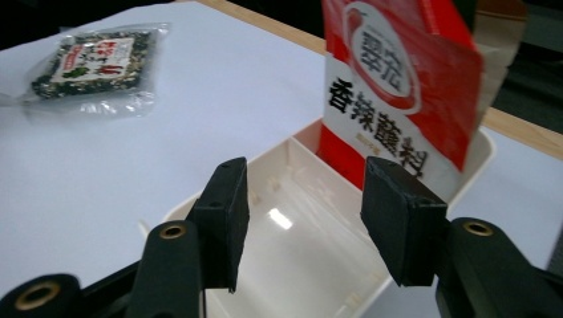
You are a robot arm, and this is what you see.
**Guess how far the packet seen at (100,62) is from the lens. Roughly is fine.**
44 centimetres.

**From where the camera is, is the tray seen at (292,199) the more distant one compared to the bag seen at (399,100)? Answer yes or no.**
Yes.

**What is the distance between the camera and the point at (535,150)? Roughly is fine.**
33 centimetres.

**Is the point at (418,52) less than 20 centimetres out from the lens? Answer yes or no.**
Yes.

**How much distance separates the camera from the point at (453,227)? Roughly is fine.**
7 centimetres.

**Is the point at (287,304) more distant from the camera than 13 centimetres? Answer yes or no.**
Yes.

